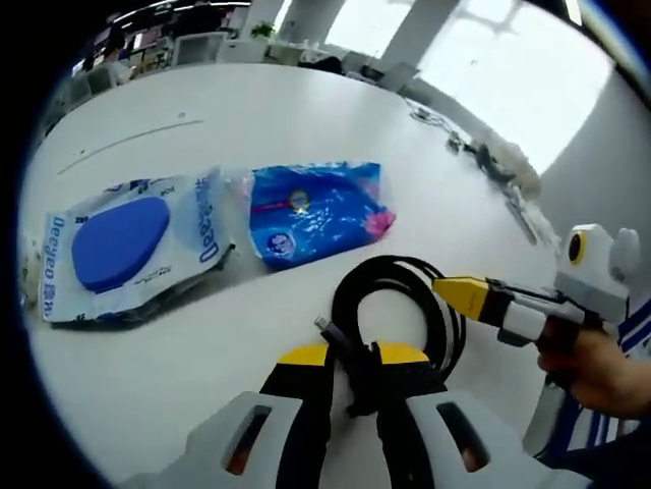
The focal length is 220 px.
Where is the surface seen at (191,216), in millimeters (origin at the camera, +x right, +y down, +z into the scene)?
(-114, -25, 126)

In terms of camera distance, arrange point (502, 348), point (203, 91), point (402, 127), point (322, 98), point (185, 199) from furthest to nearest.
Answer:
point (402, 127) → point (322, 98) → point (203, 91) → point (502, 348) → point (185, 199)

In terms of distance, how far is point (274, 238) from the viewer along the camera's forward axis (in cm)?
14.7

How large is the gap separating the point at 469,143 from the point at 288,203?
1103 mm

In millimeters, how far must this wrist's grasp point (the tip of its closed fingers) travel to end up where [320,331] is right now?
16

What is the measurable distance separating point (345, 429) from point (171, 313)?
0.422 ft

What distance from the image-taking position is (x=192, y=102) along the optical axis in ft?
0.78

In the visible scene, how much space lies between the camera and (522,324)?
106 millimetres

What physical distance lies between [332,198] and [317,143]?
0.13 meters

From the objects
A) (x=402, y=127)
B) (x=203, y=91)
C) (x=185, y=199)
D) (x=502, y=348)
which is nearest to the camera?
(x=185, y=199)

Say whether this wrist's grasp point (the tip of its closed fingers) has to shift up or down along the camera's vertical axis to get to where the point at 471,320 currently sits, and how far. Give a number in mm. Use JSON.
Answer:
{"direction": "down", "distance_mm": 21}

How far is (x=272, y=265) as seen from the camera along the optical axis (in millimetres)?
141

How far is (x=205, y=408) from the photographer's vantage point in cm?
7.6

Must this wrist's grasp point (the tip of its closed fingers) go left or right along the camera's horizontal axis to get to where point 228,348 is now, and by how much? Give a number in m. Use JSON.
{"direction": "left", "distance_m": 0.067}

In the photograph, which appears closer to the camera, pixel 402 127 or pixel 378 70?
pixel 402 127

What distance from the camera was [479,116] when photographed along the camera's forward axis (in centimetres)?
146.0

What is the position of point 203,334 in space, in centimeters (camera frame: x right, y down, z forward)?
(-8.5, 5.0, 10.0)

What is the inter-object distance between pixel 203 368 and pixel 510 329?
0.20 meters

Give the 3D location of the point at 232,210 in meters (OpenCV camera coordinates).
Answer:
(-0.072, -0.026, 0.120)

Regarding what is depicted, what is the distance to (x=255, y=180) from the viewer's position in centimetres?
12.6

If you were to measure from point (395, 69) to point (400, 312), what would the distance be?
2100mm

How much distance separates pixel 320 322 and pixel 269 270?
50 mm

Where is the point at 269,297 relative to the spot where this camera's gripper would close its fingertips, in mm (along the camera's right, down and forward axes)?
(-48, -20, 7)

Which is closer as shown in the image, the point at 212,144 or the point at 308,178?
the point at 308,178

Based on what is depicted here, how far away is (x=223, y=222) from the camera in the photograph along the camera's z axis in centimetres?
11.4

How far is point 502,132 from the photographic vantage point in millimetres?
1346

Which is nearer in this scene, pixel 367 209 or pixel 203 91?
pixel 367 209
